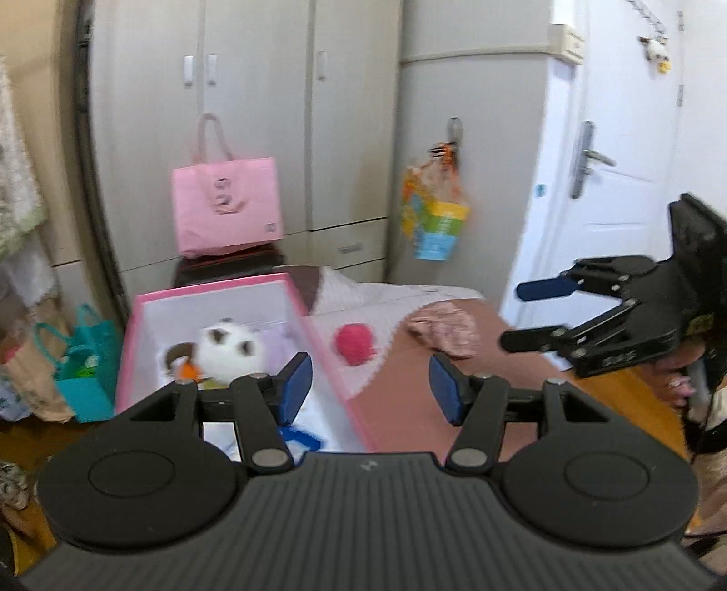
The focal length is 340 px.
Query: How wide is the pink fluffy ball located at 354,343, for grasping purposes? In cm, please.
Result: 5.4 centimetres
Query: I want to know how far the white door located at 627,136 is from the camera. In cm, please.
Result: 75.7 centimetres
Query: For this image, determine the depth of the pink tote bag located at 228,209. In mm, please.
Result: 898 millimetres
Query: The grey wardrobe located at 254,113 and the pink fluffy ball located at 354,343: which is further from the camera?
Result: the grey wardrobe
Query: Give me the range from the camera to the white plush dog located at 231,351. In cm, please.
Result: 33.4 centimetres
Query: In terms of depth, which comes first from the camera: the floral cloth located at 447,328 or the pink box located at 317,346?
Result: the pink box
